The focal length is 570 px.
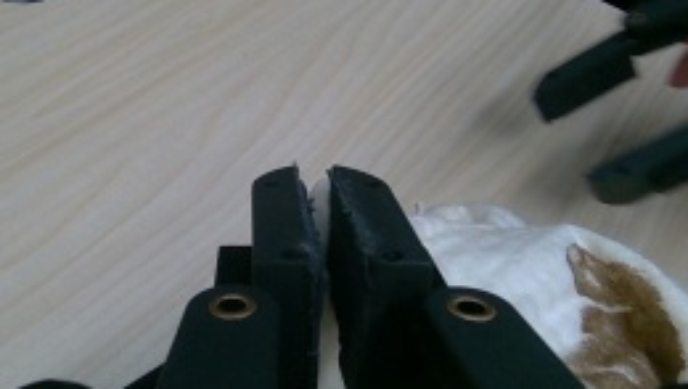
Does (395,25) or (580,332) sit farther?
(395,25)

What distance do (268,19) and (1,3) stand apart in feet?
0.46

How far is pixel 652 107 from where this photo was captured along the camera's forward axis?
12.83 inches

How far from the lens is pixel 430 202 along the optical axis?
25.3cm

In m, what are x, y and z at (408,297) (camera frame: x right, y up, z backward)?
(0.008, -0.014, -0.080)

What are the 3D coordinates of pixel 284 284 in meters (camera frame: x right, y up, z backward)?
(-0.008, -0.012, -0.080)

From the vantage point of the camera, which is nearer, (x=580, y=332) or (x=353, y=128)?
(x=580, y=332)

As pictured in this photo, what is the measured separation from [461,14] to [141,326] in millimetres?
259

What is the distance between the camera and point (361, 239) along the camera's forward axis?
0.279 feet

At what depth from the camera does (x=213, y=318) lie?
69 mm

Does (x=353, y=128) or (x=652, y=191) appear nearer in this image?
(x=652, y=191)

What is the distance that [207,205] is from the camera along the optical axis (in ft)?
0.74

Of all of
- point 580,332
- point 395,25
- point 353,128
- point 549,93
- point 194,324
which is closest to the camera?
point 194,324

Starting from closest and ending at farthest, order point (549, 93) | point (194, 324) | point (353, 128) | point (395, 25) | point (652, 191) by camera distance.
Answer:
point (194, 324) → point (652, 191) → point (549, 93) → point (353, 128) → point (395, 25)

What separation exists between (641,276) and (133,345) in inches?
6.10

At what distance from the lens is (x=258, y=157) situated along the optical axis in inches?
9.76

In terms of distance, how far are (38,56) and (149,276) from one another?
5.31 inches

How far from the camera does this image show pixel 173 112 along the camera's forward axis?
25.3cm

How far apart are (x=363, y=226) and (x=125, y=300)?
0.447 ft

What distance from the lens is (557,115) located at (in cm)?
25.2

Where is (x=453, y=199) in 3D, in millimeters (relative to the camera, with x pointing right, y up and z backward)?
(46, -2, -256)

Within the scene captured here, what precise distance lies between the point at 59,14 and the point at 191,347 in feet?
0.90

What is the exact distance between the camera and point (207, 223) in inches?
8.71
